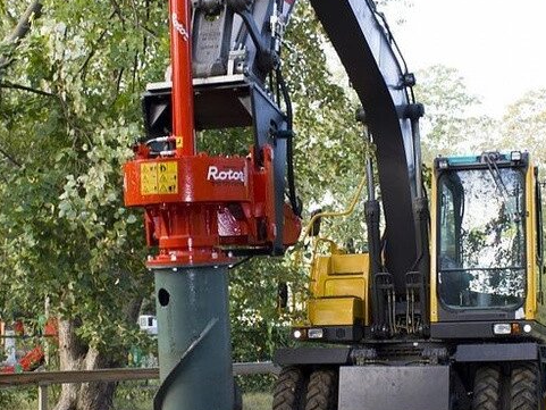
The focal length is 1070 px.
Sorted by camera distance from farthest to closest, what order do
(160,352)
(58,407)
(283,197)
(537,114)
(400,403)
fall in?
1. (537,114)
2. (58,407)
3. (400,403)
4. (283,197)
5. (160,352)

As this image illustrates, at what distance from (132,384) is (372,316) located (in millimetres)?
10654

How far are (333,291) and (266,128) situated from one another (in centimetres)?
510

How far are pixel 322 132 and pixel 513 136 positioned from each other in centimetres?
3712

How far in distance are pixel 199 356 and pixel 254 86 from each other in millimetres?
1578

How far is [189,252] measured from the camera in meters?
4.46

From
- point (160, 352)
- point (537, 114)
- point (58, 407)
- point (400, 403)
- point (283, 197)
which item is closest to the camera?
point (160, 352)

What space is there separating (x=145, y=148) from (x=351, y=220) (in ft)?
73.4

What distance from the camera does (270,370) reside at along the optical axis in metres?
12.1

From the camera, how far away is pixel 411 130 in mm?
10170

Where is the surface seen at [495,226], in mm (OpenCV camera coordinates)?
(2098, 202, 9960)

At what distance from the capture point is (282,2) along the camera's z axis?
701 cm

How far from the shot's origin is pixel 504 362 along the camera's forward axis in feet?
31.2

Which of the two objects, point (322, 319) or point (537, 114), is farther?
point (537, 114)

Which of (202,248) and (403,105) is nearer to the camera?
(202,248)

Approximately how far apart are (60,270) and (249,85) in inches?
232

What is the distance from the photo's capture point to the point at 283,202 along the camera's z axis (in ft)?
18.0

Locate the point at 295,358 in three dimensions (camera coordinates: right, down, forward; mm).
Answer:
(212, 1429, 9948)

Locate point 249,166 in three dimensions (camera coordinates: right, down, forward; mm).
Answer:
(-106, -175, 4889)

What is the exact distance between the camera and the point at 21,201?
1022 centimetres

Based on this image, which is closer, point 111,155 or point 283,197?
point 283,197

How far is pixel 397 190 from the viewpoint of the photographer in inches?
392

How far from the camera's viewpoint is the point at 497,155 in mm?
10063
